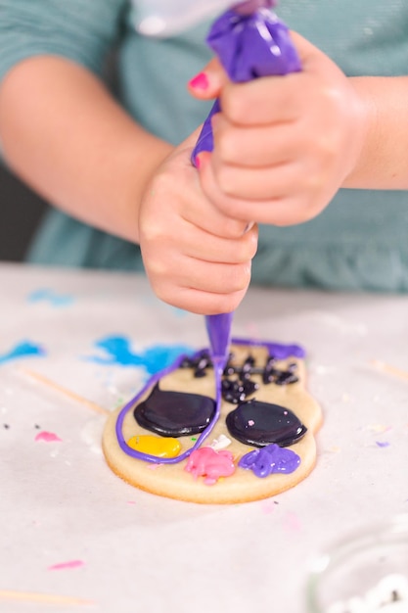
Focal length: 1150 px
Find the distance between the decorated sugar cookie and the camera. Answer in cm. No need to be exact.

43

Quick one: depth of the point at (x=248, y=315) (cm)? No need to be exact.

55

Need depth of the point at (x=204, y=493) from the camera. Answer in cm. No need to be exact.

40

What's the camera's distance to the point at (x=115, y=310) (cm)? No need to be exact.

55

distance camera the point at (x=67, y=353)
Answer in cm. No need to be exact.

51

